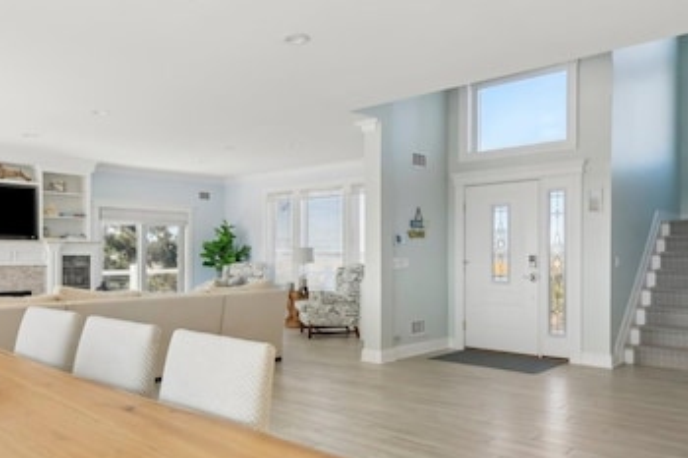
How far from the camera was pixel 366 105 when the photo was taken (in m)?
5.48

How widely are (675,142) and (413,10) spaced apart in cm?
628

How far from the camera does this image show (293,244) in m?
9.85

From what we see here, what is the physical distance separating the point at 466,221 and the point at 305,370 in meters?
2.73

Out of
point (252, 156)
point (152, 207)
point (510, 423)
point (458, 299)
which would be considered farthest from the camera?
point (152, 207)

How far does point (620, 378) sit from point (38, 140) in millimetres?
6651

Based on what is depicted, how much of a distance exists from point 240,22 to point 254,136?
136 inches

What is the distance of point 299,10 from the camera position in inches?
133

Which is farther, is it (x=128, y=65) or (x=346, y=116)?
(x=346, y=116)

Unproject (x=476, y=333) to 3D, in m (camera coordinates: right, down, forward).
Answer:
(1.48, 1.20, 6.89)

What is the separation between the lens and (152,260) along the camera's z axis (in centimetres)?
994

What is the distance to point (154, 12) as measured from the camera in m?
3.29

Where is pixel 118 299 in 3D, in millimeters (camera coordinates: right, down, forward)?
(-1796, 561, 4518)

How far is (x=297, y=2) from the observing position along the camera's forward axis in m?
3.26

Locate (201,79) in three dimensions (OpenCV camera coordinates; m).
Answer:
(-1.13, -1.16, 4.60)

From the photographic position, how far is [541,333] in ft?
21.2

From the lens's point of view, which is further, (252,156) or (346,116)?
(252,156)

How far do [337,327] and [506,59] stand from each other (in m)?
4.66

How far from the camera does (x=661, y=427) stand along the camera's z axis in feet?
12.8

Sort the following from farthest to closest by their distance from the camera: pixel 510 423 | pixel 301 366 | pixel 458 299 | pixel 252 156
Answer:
pixel 252 156 → pixel 458 299 → pixel 301 366 → pixel 510 423

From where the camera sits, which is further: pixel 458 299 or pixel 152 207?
pixel 152 207

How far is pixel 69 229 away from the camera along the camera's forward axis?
8.31 meters

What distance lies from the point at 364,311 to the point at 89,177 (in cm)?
488
